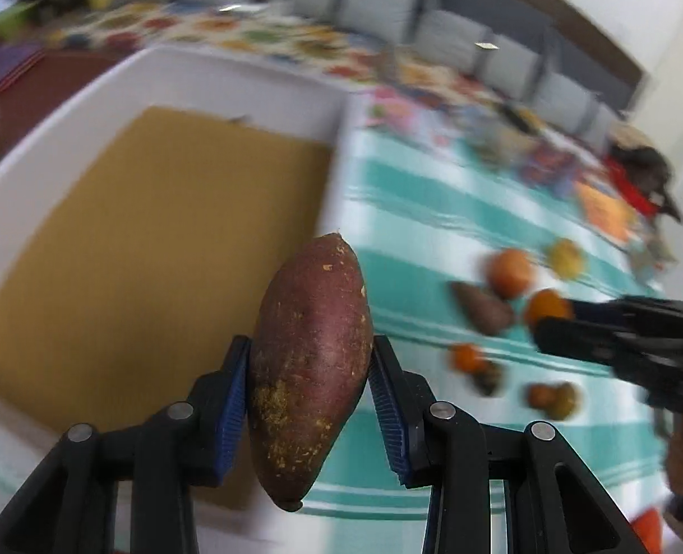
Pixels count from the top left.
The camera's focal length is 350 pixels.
Report the depth value at the white box at pixel (223,69). Measure in cm. Tell me briefly.
=> Close to 36.7 cm.
Need the closer of the long reddish sweet potato at pixel (310,367) and the spot at (529,172) to the camera. Answer in a sentence.
=> The long reddish sweet potato at pixel (310,367) is nearer.
Could you estimate how far the spot at (563,227) is from the camera (cm)? Answer in a sentence.
=> It's about 58.8 cm away.
Give me the direct distance from the long reddish sweet potato at pixel (310,367) to the tangerine at pixel (544,305). Measure in cm. Tell me briefly.
=> Best guess: 12.7 cm.
Which is farther away in this picture, the tangerine at pixel (544,305) or the spot at (458,218)? Answer in a sentence.
=> That's the spot at (458,218).
Estimate the real-world distance between the spot at (309,546) and the white box at pixel (223,69). Measure in cm. Tell me briefly.
=> About 52.2 cm apart.
Tell me how far into the scene the spot at (95,23) sits, measured from the camera. Measure in cm. Tell me briefly.
=> Approximately 70.4 cm.
